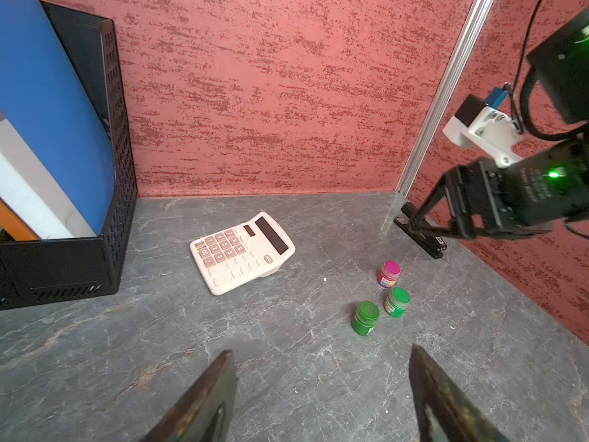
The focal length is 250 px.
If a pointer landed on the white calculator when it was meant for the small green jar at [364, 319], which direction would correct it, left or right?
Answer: Right
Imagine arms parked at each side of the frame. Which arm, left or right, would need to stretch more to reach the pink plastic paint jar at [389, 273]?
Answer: Left
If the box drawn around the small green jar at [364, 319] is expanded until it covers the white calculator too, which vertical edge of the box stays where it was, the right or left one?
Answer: Right
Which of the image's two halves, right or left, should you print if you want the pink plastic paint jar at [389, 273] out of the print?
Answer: Left
